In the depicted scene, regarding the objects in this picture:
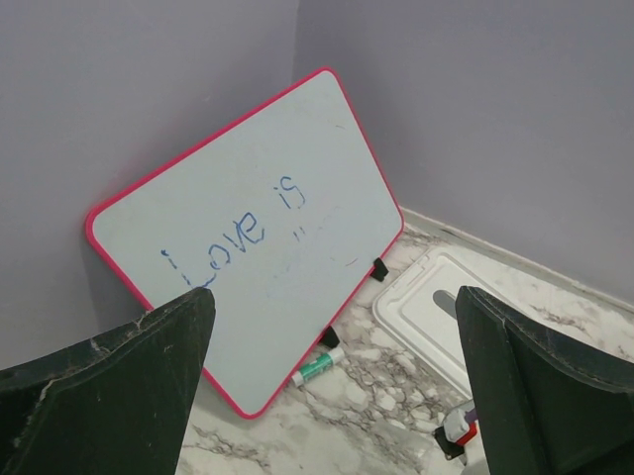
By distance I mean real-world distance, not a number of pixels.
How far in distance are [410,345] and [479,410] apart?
52.4cm

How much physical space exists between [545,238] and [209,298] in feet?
2.448

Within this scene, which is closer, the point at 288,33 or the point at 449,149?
the point at 288,33

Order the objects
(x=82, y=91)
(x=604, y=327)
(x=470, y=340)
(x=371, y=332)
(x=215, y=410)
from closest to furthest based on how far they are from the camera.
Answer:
(x=470, y=340) < (x=82, y=91) < (x=215, y=410) < (x=371, y=332) < (x=604, y=327)

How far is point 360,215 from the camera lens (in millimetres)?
667

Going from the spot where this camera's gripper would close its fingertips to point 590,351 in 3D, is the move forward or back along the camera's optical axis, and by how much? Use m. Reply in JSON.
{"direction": "back", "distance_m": 0.065}

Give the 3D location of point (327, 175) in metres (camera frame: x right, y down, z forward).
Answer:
(0.017, -0.089, 0.623)

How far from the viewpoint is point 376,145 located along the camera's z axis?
2.532 ft

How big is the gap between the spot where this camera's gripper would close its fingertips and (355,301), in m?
0.531

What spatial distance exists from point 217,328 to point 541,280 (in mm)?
590

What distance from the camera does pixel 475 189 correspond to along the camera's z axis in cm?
74.1

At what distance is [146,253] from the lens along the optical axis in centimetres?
44.5

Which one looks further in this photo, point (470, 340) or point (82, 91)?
point (82, 91)

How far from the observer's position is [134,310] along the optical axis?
21.93 inches

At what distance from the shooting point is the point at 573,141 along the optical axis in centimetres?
61.1

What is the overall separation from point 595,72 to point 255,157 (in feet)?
1.522

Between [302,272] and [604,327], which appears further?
[604,327]

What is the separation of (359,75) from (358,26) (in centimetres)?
7.7

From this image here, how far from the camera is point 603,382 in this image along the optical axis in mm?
63

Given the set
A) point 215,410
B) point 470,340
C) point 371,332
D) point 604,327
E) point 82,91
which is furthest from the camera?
point 604,327

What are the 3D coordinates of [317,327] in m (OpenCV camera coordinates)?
(0.002, 0.125, 0.597)

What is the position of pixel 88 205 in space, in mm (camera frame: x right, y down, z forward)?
(-211, -30, 419)

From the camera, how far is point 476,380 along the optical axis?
0.403 ft

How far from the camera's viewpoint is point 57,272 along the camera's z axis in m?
0.414

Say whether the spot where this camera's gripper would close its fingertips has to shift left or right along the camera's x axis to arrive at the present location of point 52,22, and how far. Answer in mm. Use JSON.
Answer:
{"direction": "left", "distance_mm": 191}

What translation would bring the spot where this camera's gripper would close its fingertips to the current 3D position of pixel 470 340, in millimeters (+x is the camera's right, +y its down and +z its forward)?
(41, 12, -18)

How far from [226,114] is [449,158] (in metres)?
0.376
